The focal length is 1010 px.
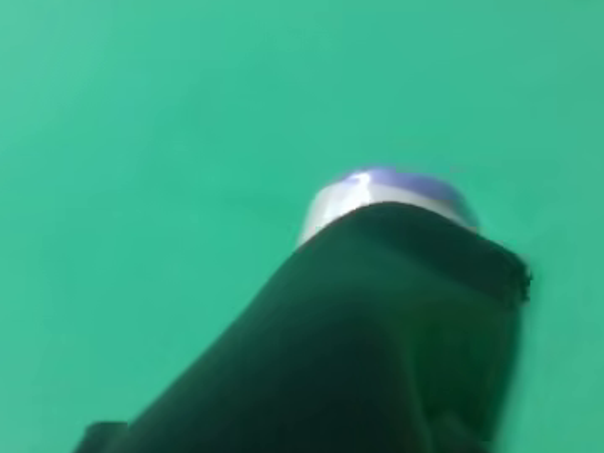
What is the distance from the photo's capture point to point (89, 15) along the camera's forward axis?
64.6cm

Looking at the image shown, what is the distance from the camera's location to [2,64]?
668 mm

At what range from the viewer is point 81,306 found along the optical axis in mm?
504

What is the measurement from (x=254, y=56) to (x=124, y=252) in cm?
12.6

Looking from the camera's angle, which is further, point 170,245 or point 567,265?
point 170,245

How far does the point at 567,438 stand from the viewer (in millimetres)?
350

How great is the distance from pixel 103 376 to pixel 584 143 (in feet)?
0.78

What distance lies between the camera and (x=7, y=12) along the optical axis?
0.70 metres

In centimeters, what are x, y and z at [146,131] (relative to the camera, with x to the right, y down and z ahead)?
(-8.5, -5.2, 55.1)

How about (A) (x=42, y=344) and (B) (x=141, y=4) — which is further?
(B) (x=141, y=4)

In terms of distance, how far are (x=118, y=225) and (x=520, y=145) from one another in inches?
8.39

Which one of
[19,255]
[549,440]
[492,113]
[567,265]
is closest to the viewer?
[549,440]

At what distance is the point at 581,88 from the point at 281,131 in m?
0.14

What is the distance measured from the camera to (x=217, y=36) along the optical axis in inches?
22.21

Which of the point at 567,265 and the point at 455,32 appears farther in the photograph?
the point at 455,32

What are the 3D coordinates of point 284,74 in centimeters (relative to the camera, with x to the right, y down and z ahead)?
(-0.9, -7.8, 51.8)

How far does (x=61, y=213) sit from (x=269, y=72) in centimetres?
14.0

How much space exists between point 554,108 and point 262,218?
139 millimetres

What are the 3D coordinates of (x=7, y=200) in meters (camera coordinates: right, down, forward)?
(-0.173, -0.015, 0.584)

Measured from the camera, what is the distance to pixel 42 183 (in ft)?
1.89

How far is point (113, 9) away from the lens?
635 millimetres

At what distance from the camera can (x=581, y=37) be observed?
1.429ft

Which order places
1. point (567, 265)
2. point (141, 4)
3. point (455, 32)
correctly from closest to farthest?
point (567, 265) → point (455, 32) → point (141, 4)
